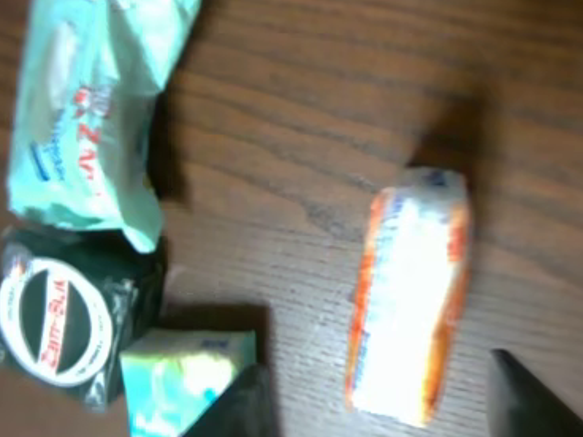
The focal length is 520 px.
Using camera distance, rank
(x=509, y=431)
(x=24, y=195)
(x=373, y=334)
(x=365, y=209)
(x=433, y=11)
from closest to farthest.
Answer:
(x=509, y=431) → (x=373, y=334) → (x=433, y=11) → (x=365, y=209) → (x=24, y=195)

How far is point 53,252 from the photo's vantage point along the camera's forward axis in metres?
0.225

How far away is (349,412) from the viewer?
220 millimetres

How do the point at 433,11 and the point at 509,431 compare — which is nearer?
the point at 509,431

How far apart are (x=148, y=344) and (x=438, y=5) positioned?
176 mm

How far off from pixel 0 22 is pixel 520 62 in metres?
0.217

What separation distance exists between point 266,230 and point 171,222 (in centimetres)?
4.4

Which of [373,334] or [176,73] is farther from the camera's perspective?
[176,73]

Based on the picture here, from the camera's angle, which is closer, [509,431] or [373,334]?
[509,431]

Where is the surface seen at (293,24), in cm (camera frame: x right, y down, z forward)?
(0.2, -7.3, 19.5)

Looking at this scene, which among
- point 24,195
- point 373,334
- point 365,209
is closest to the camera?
point 373,334

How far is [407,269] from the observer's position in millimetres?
143

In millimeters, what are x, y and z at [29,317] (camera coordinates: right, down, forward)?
(-109, 42, 235)

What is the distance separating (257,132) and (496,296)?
11.4 centimetres

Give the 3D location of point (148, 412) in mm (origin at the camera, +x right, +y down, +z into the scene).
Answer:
(-57, 79, 220)

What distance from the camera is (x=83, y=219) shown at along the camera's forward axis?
0.212 meters

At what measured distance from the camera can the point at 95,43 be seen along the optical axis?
18.2 centimetres

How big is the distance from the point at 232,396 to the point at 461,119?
0.451 ft

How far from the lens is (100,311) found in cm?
22.1

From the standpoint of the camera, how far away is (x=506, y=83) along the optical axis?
173 millimetres

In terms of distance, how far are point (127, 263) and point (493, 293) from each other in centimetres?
14.8

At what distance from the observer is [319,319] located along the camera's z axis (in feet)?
0.708

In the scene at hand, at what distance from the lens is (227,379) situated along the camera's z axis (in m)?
0.204
